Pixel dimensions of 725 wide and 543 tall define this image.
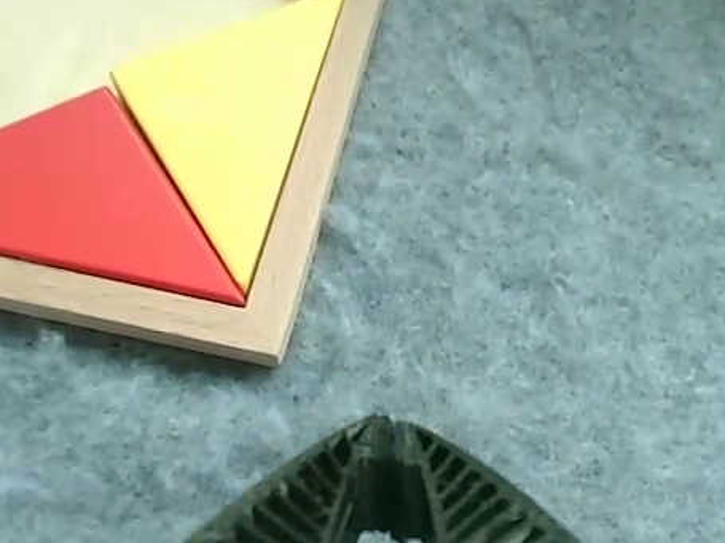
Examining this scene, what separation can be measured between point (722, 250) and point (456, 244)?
7.4 cm

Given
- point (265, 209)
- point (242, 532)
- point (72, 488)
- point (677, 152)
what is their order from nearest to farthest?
point (242, 532)
point (72, 488)
point (265, 209)
point (677, 152)

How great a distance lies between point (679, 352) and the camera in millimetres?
174

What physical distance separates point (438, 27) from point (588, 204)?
71 millimetres

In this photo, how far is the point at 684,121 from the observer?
0.205 m

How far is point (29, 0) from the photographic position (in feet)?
0.681

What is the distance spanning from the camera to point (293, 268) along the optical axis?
0.557 feet

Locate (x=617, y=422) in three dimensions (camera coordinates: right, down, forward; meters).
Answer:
(0.061, 0.036, 0.166)

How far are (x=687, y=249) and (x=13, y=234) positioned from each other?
0.165 m

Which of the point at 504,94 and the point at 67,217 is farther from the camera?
the point at 504,94

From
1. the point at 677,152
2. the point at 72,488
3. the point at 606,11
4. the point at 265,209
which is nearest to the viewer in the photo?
the point at 72,488

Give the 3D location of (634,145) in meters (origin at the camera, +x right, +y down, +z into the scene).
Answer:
(0.078, -0.036, 0.201)

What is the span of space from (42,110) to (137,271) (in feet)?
0.186

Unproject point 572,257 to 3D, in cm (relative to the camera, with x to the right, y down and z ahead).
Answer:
(5.5, -0.4, 18.4)

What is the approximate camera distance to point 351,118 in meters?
0.196

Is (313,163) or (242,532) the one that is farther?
(313,163)

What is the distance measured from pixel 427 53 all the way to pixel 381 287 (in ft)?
0.251

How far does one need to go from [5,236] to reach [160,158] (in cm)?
3.8

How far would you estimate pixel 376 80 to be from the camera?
206mm

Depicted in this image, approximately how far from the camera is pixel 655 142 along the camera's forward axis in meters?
0.202

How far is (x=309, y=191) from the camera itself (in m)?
0.179

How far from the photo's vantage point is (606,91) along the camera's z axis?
0.684ft

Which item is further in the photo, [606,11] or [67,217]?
[606,11]
